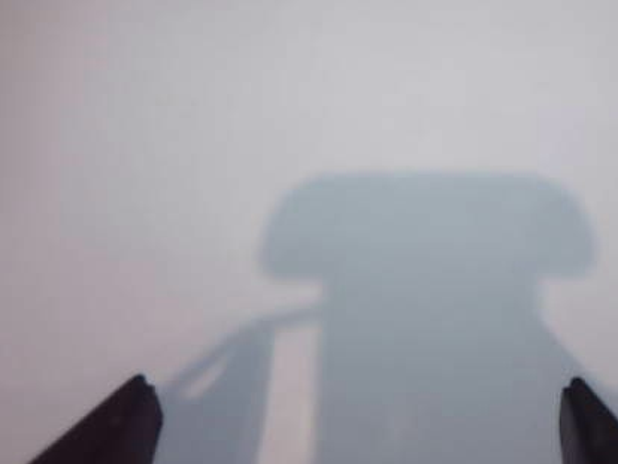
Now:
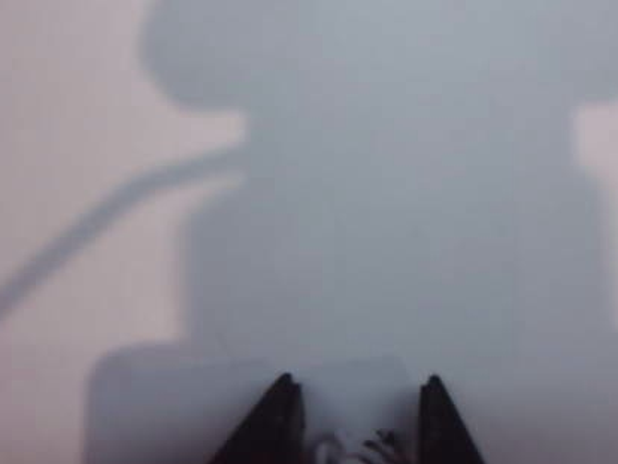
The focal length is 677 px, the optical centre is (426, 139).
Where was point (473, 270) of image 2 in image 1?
out of view
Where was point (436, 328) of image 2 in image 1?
out of view
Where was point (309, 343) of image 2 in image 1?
out of view
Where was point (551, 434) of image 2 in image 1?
out of view
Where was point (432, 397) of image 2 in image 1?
on the gripper
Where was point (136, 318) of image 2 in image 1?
out of view
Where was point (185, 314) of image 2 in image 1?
out of view
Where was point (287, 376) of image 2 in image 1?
on the gripper
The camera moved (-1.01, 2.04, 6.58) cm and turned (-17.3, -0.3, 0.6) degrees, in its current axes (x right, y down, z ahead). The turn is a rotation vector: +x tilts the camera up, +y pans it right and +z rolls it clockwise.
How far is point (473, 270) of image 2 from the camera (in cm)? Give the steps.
Match in image 1: out of view, so can't triangulate
Depth ≈ 11.1 cm
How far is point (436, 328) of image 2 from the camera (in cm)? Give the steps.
Match in image 1: out of view, so can't triangulate
Depth ≈ 11.0 cm
